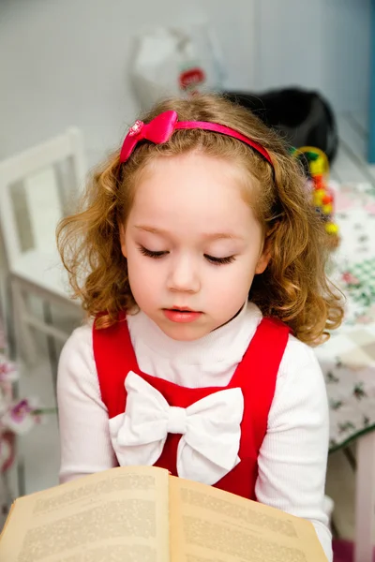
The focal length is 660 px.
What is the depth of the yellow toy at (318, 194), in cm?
143.0
